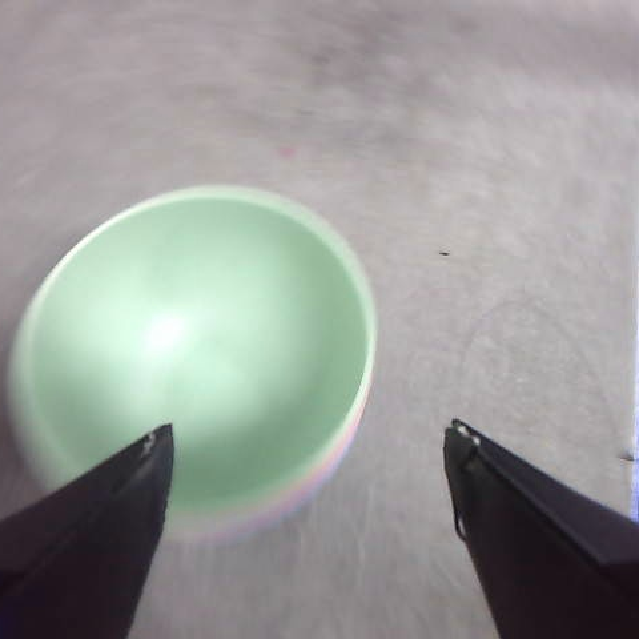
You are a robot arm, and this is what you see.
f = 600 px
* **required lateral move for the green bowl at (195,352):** left
